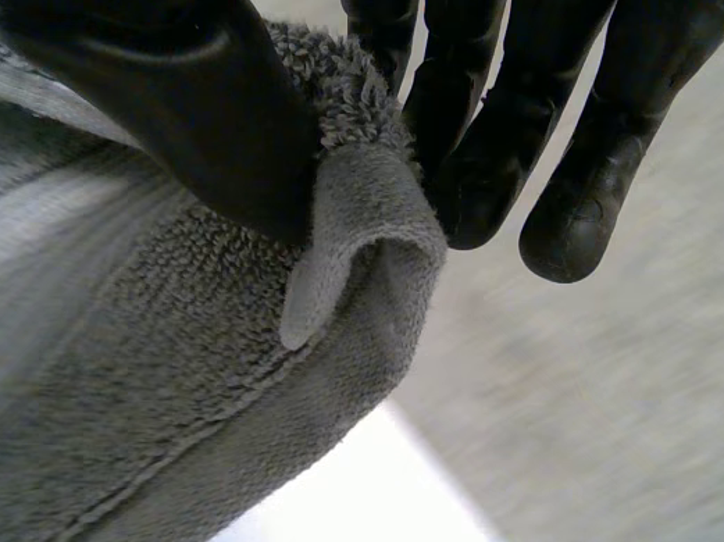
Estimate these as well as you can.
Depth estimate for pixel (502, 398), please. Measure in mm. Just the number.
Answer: 576
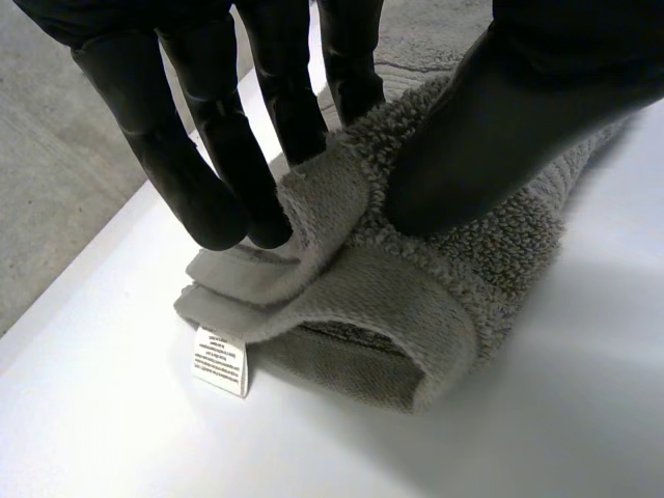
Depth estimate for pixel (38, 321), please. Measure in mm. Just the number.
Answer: 455
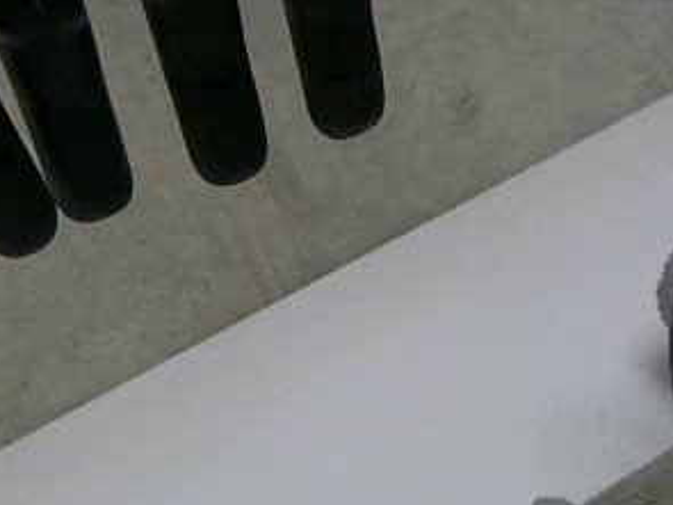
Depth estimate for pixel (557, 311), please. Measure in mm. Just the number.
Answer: 489
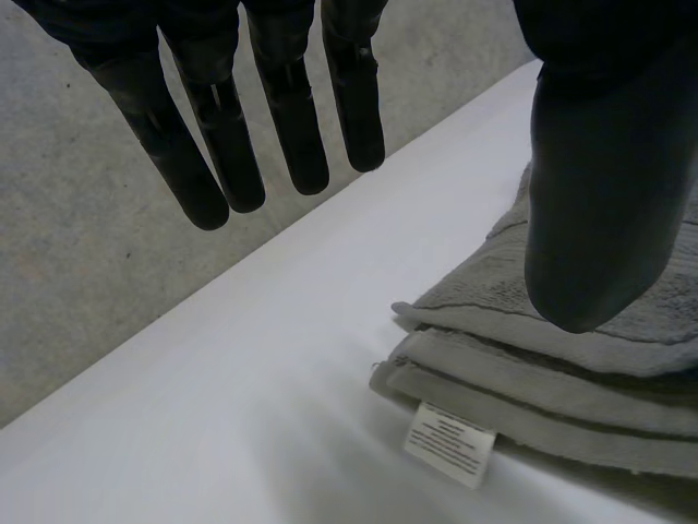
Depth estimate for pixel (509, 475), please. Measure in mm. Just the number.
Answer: 204
